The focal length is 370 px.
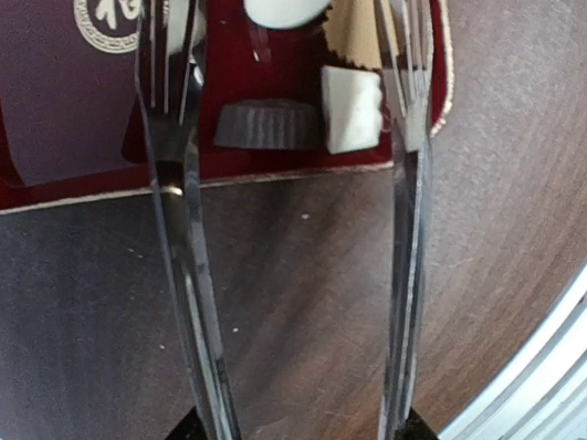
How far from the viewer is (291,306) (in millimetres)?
166

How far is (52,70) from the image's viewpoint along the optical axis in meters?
0.142

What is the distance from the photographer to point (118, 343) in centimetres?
19.6

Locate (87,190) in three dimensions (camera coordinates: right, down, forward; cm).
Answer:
(-8.8, -1.3, 14.3)

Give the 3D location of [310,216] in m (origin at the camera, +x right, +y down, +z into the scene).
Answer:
(0.007, -0.002, 0.150)

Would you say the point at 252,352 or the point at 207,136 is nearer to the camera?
the point at 207,136

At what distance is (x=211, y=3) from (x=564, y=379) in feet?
0.832

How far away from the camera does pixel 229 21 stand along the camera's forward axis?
0.125 m

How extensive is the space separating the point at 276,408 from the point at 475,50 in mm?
201

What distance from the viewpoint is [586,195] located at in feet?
0.414

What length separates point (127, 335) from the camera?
0.191 m

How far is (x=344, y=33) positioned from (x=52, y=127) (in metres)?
0.142

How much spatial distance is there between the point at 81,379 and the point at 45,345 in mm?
35

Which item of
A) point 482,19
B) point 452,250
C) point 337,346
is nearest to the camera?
point 482,19

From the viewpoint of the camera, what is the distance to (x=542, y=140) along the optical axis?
123 millimetres

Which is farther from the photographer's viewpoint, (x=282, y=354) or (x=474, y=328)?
(x=282, y=354)

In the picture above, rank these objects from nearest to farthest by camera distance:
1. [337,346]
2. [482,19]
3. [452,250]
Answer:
[482,19]
[452,250]
[337,346]

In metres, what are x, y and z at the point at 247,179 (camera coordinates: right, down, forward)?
(-0.016, -0.014, 0.126)

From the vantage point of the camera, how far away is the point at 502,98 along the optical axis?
121mm

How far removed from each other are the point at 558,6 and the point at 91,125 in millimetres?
204

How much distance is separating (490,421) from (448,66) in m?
0.192

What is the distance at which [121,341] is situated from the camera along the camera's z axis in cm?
19.4
